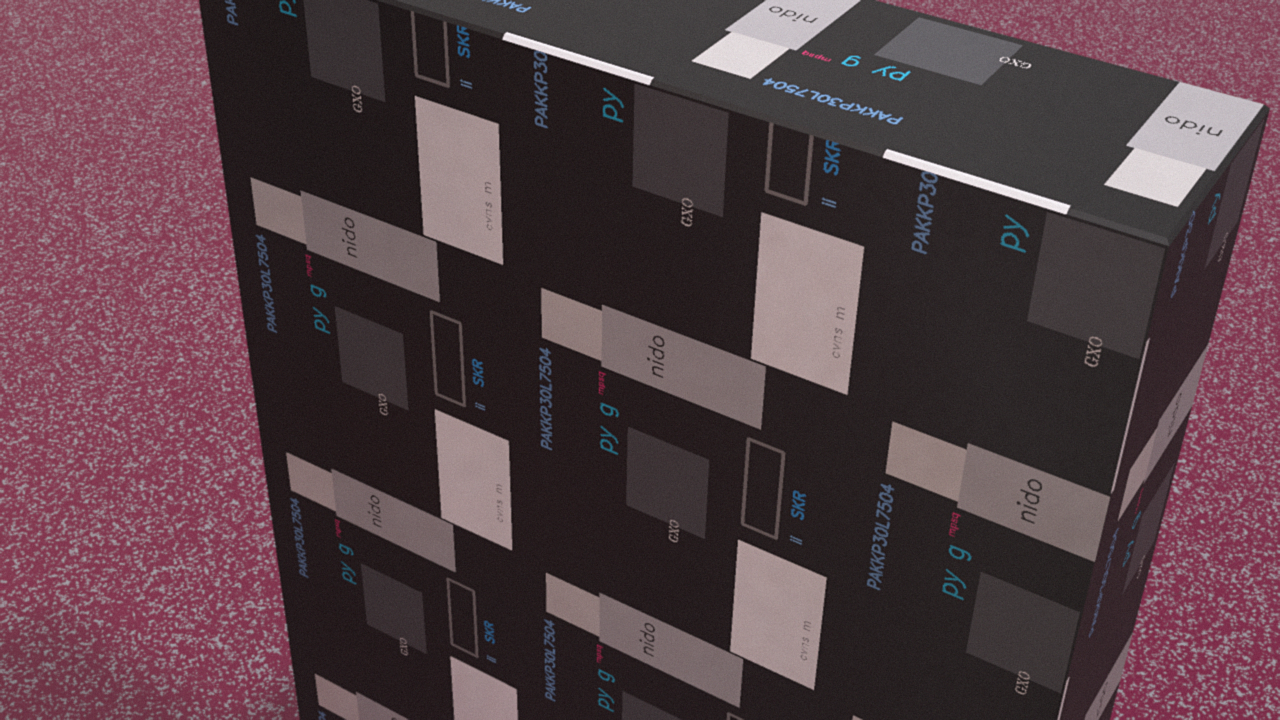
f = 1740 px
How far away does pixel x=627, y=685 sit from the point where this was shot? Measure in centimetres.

40.0 cm

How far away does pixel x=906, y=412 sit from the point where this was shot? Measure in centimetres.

31.3 cm

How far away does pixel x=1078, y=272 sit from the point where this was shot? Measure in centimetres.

27.9 cm

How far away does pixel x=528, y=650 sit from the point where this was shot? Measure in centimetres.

41.4 cm

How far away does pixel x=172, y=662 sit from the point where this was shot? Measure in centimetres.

56.9 cm

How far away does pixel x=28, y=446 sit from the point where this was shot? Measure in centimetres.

65.7 cm

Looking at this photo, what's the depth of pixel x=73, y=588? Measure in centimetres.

59.6 cm

